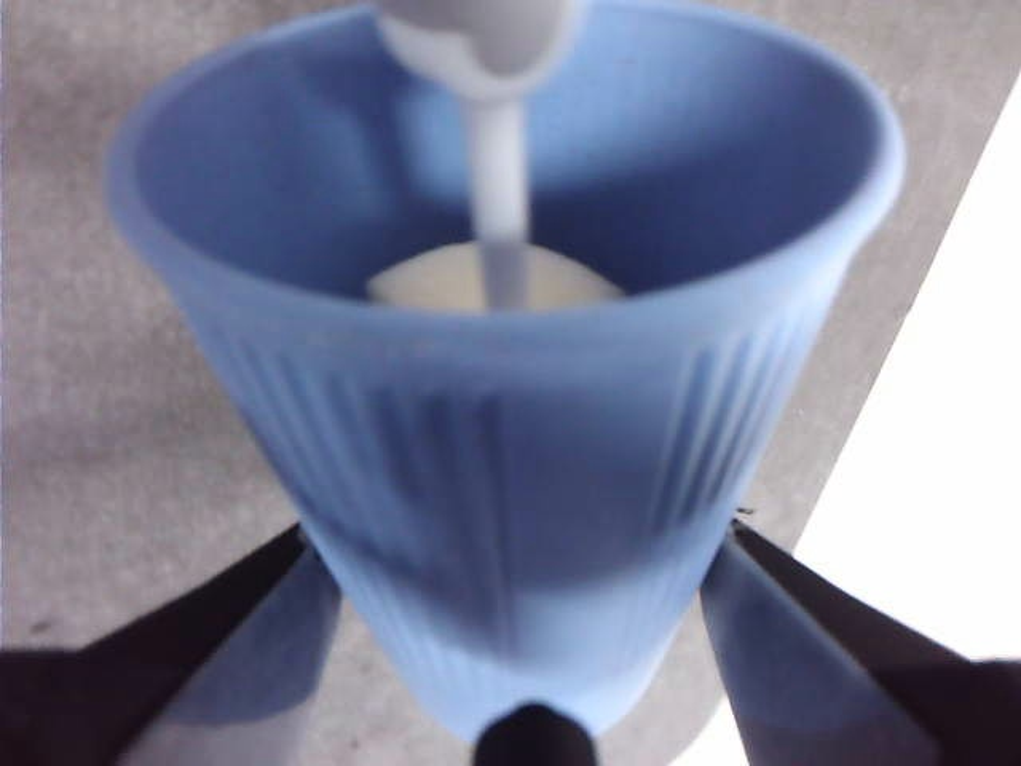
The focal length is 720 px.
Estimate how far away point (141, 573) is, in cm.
22.2
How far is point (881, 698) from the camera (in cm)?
7.7
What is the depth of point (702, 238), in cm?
11.1
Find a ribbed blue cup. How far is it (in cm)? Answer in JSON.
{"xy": [516, 485], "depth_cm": 6.8}
